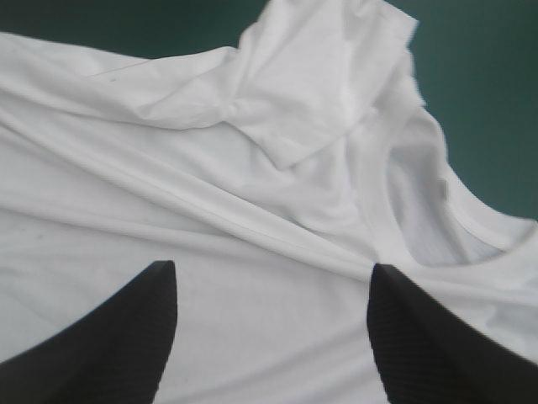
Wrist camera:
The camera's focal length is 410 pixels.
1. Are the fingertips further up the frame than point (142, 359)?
Yes
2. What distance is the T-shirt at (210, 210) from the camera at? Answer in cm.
33.4 cm
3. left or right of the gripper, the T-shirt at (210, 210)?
Left
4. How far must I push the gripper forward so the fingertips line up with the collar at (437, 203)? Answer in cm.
20.2 cm
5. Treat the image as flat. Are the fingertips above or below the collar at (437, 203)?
Below
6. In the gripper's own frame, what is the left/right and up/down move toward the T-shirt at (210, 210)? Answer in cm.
4.8 cm left, 6.6 cm down
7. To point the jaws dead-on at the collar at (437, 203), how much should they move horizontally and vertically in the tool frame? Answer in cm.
13.3 cm right, 6.0 cm down
